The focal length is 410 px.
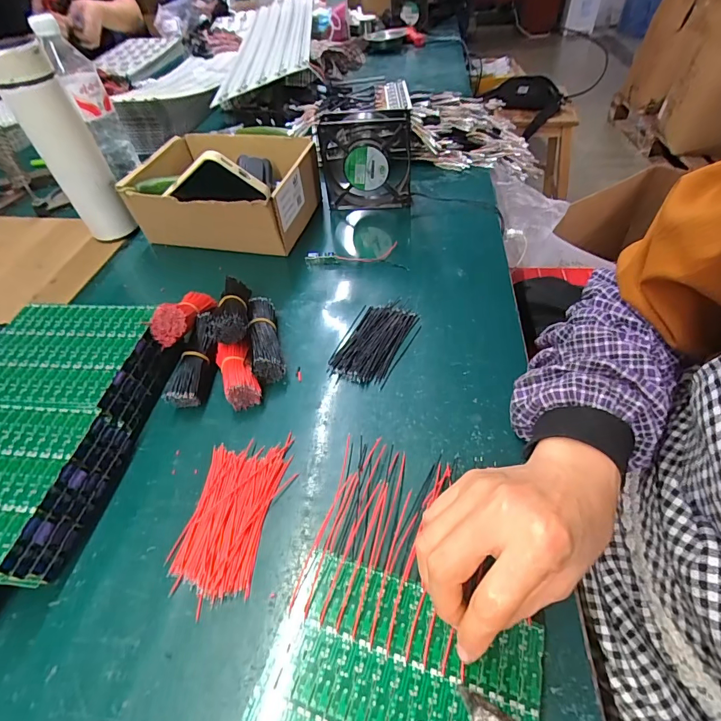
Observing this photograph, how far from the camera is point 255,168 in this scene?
1.935 ft

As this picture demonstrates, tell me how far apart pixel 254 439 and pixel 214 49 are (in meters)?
1.331

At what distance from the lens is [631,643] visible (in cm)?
29.1

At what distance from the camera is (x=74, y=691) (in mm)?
256

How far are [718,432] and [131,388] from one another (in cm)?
43.6

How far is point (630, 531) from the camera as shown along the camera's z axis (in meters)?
0.326

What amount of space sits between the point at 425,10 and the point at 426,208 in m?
1.131

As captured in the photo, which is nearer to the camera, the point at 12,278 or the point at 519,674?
the point at 519,674

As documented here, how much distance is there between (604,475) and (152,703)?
0.305m

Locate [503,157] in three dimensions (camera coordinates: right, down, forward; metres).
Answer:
(0.232, -0.329, 0.661)

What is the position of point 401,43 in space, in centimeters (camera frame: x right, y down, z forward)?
(12.4, -94.5, 122.4)

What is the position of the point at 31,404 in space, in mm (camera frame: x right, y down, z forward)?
(-270, 36, 347)

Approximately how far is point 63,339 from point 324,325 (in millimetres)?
249

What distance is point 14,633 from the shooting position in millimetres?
280

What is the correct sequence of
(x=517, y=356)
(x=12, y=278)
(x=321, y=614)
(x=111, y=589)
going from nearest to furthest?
(x=321, y=614)
(x=111, y=589)
(x=517, y=356)
(x=12, y=278)

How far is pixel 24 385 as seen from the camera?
0.363 metres

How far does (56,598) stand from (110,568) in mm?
36

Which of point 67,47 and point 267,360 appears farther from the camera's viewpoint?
point 67,47

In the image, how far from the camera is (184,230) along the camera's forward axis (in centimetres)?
54.2

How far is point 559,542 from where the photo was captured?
0.200 metres

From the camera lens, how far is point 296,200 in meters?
0.542

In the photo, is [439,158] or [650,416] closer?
[650,416]

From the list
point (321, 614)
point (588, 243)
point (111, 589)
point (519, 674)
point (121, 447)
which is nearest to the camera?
point (519, 674)
